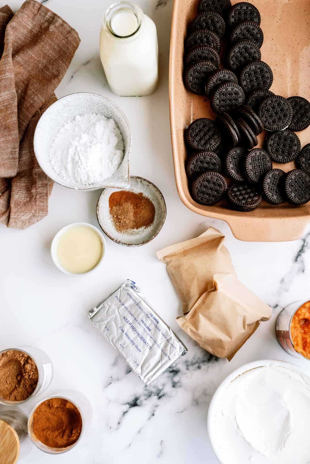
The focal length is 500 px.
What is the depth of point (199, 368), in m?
0.67
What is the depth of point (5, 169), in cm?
64.0
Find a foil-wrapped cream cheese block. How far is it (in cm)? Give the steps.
Location: (136, 332)
Edges: (108, 295), (166, 368)
Span in pixels = sqrt((166 - 108)^2 + (368 - 295)^2) = 93 px
Actual span: about 12.0 cm
Distance = focal length * actual span / span in pixels = 500 * 12.0 / 93 = 64.5 cm
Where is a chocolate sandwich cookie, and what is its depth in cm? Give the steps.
Location: (283, 146)
Edges: (265, 143), (300, 148)
Span in pixels = sqrt((300 - 265)^2 + (148 - 143)^2) = 35 px
Actual span: about 4.4 cm
Distance = focal length * actual span / span in pixels = 500 * 4.4 / 35 = 62.9 cm
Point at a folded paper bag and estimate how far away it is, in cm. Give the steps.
Location: (225, 316)
Edges: (196, 340), (254, 293)
Span in pixels = sqrt((254 - 196)^2 + (340 - 293)^2) = 75 px
Actual span: about 9.6 cm
Distance = focal length * actual span / span in pixels = 500 * 9.6 / 75 = 64.0 cm
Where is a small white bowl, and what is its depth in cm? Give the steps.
Location: (69, 113)
Edges: (43, 113), (128, 162)
Span in pixels = sqrt((128 - 43)^2 + (162 - 113)^2) = 98 px
Actual span: about 11.9 cm
Distance = focal length * actual span / span in pixels = 500 * 11.9 / 98 = 60.7 cm
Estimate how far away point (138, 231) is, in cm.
66.4
